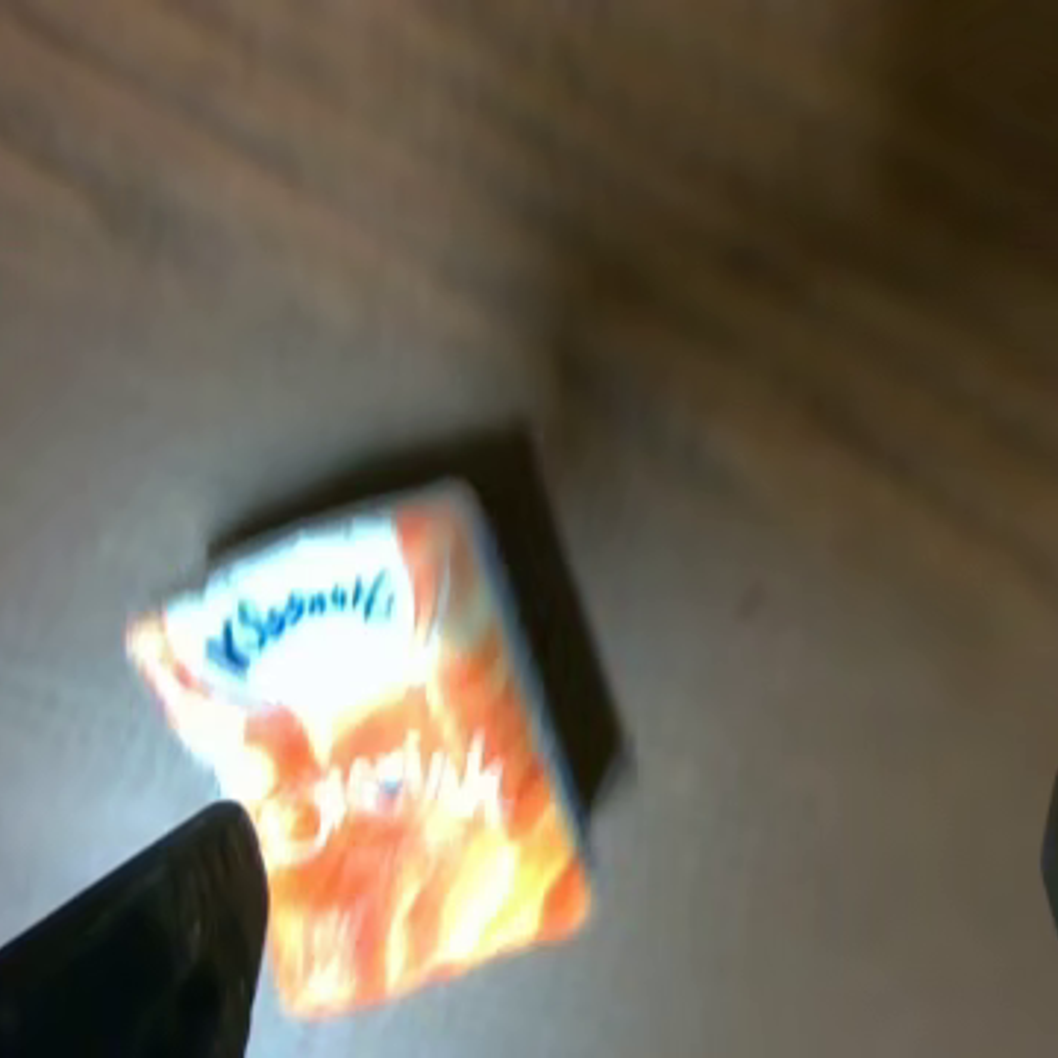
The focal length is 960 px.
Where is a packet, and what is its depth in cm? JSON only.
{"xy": [333, 665], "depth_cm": 14.2}
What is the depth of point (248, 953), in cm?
9.2
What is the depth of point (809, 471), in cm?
17.2
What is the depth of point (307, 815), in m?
0.146
